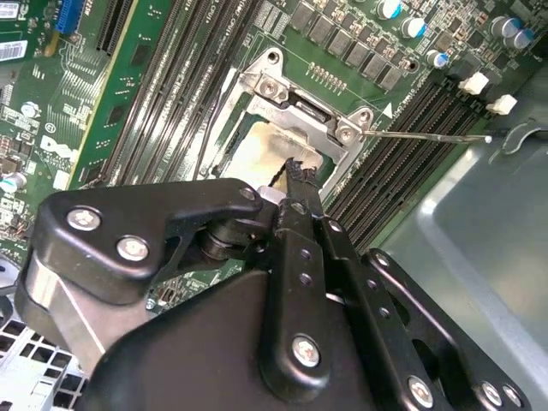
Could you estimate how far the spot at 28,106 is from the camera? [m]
Roughly 0.166 metres
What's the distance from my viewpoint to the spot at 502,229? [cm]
Roughly 15.6 centimetres
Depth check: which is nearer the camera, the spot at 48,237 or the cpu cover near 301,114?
The spot at 48,237
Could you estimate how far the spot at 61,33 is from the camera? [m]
Roughly 0.151 metres
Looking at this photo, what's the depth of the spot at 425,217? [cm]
Roughly 20.2 centimetres
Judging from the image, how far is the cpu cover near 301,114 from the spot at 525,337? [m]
Roughly 0.133 metres
